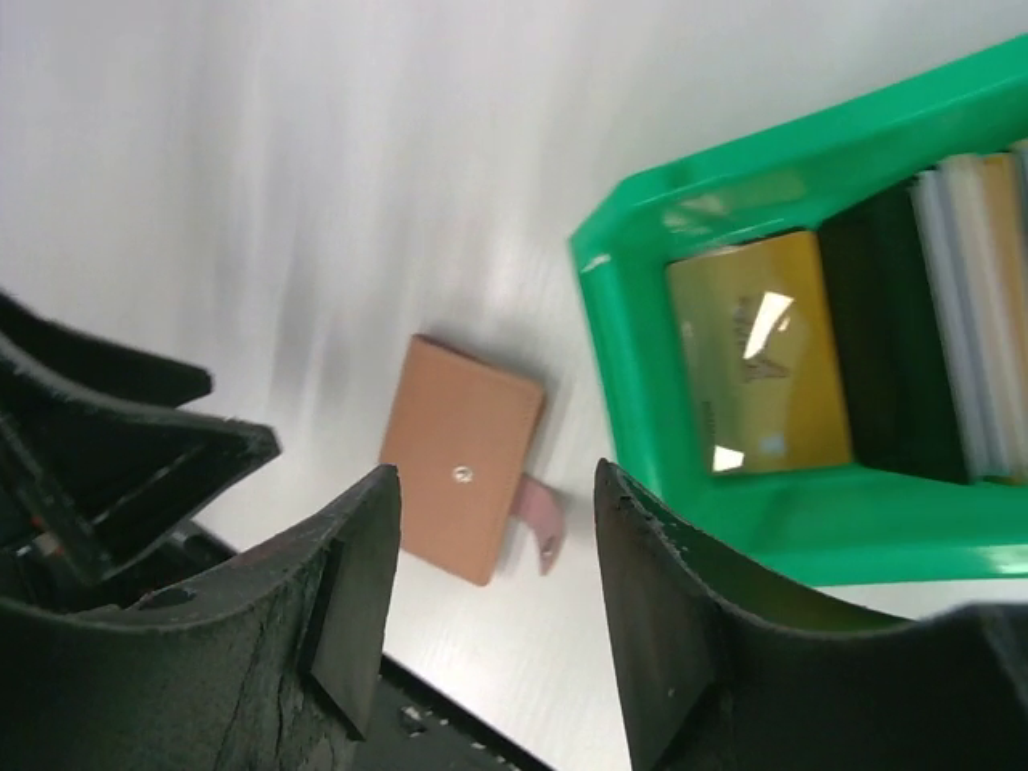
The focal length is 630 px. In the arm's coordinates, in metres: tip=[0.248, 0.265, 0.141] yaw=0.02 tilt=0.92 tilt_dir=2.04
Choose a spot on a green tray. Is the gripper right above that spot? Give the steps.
Green tray: at (847, 522)
Going straight down, the gripper lands at: (622, 432)
Error right in the image ≈ 0.073 m
Error up in the image ≈ -0.021 m
Image right, in the arm's axes = (cos(yaw), sin(yaw)) = (cos(0.02), sin(0.02)) = (1.000, 0.020)
Image up, in the arm's axes = (-sin(yaw), cos(yaw)) = (-0.020, 1.000)
Move = error right × image right + error up × image up = 0.073 × (1.000, 0.020) + (-0.021) × (-0.020, 1.000) = (0.073, -0.020) m
New position = tip + move = (0.248, 0.265) + (0.073, -0.020) = (0.321, 0.245) m
Length of the move = √(0.073² + (-0.020)²) = 0.076 m
Lined up (within 0.02 m)? 0.076 ≥ 0.02, so no
